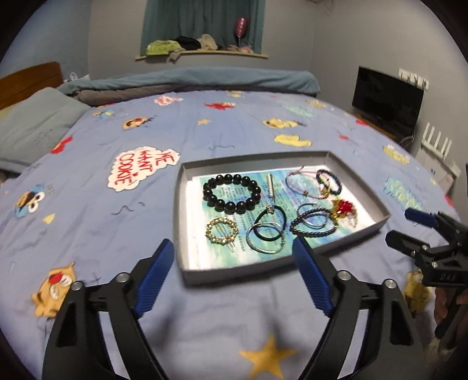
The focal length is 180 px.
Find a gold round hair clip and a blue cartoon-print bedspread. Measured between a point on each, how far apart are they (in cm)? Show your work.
Gold round hair clip: pixel (230, 238), depth ≈ 21.1 cm
Blue cartoon-print bedspread: pixel (85, 212), depth ≈ 22.0 cm
Gap across the image ≈ 24.0 cm
Depth gap = 22.0 − 21.1 = 0.9 cm
Distance = √(gap across the image² + depth gap²) = √(24.0² + 0.9²) = 24.0 cm
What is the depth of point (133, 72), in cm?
152.8
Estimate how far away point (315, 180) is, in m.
0.31
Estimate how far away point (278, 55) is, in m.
1.80
